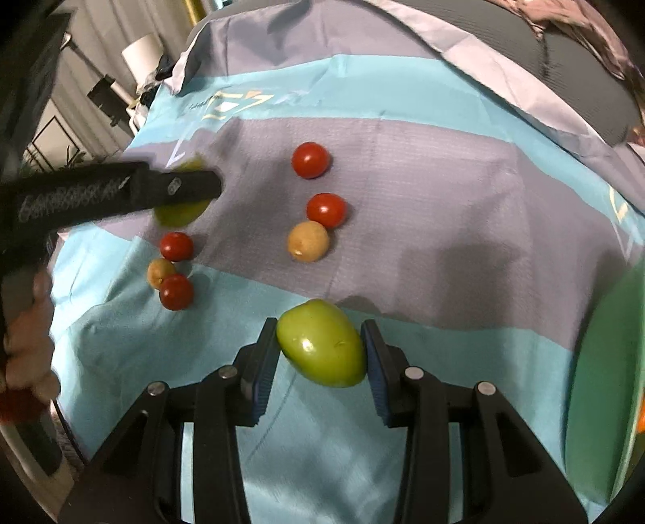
If a gradient fades the image to black at its top edge, which of the pale yellow fruit at (308, 242) or the larger green fruit at (322, 342) would be dimmed more? Answer: the pale yellow fruit
Dragging the mouse pointer from the pale yellow fruit at (308, 242) to the red tomato at (176, 246) in this image, which way would it move, right or left? Answer: left
To carry something from the red tomato at (176, 246) over to the larger green fruit at (322, 342), which direction in the camera image does the arm travel, right or left? Answer: right
Does a push to the right in the image carry the larger green fruit at (322, 342) toward or away from the small yellowish fruit at (161, 272)? Answer: away from
Assuming the lens faces south, is the pale yellow fruit at (308, 242) west or east of the small yellowish fruit at (161, 272)? Answer: west
